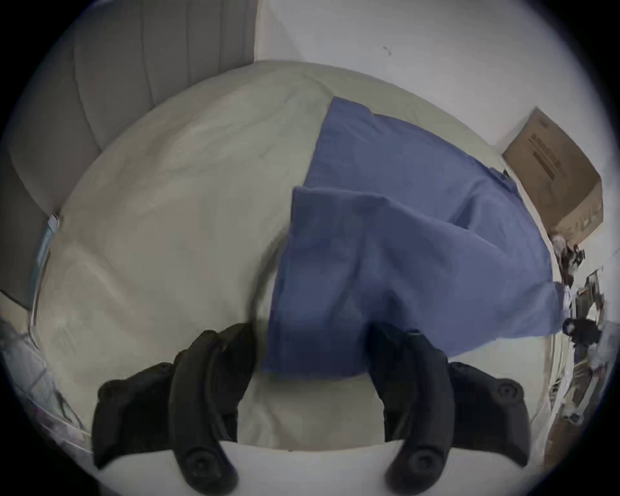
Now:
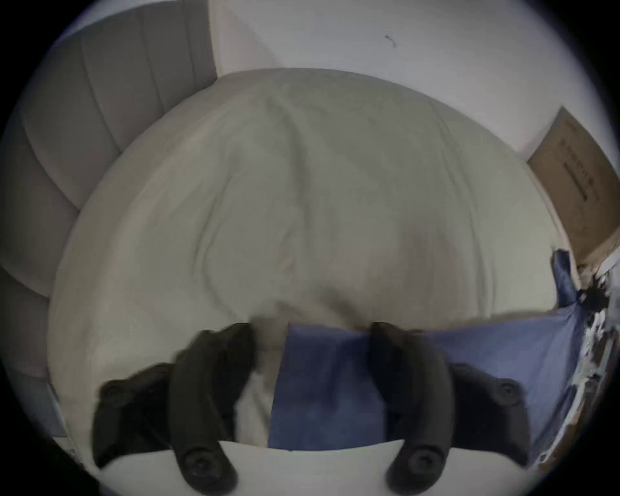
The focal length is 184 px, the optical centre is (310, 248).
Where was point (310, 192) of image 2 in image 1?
[340, 95]
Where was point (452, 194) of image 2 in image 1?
[410, 115]
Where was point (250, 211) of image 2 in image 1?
[315, 93]
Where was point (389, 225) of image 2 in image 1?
[375, 108]
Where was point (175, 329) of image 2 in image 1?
[280, 109]
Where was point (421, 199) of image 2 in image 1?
[391, 109]
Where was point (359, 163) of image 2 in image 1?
[361, 95]
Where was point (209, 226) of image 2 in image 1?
[296, 93]
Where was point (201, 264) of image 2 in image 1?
[294, 99]
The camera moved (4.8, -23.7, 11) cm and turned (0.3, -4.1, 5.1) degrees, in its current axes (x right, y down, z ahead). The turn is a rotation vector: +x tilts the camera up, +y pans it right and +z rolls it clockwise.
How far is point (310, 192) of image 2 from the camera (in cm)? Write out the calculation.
In image 1: (340, 95)
Lens distortion: too large to triangulate
Depth ≈ 14.3 cm
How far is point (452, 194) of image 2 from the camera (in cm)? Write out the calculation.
In image 1: (410, 115)
Lens distortion: too large to triangulate
Depth ≈ 15.7 cm
